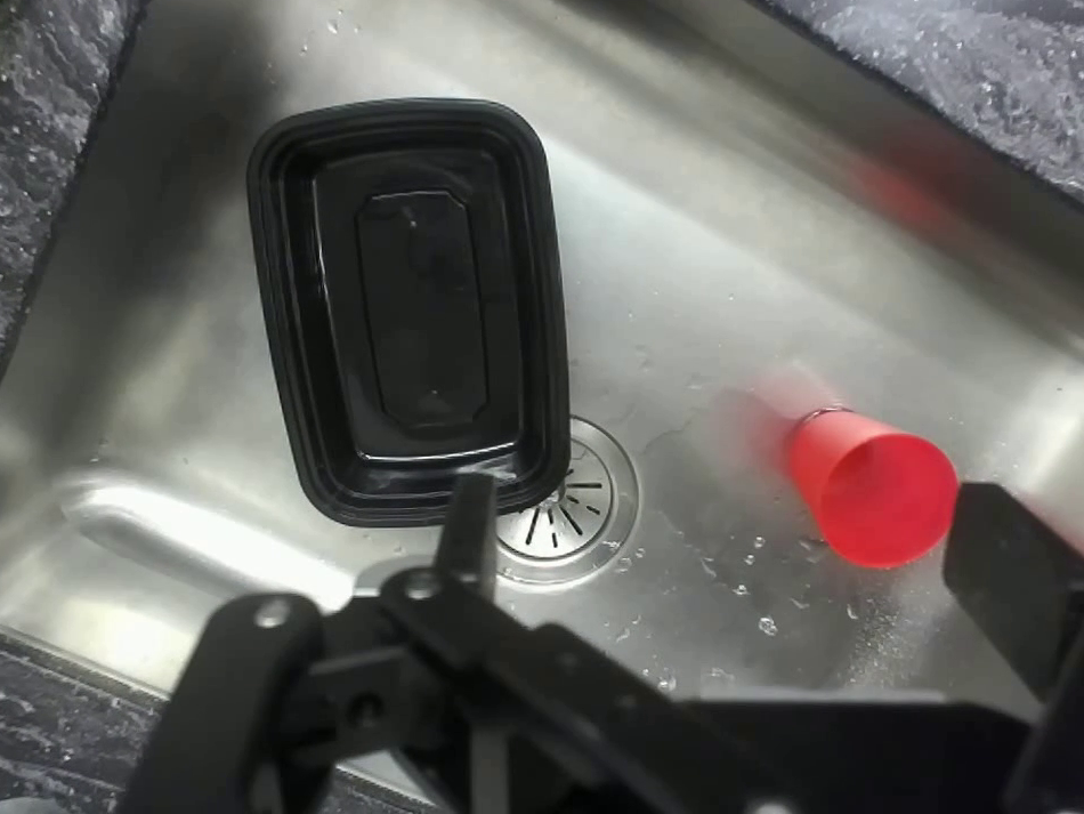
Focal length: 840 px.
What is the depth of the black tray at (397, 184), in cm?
43.4
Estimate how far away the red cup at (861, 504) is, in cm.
45.7
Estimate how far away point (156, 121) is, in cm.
37.6
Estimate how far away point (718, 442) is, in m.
0.522
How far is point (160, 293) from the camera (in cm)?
46.0
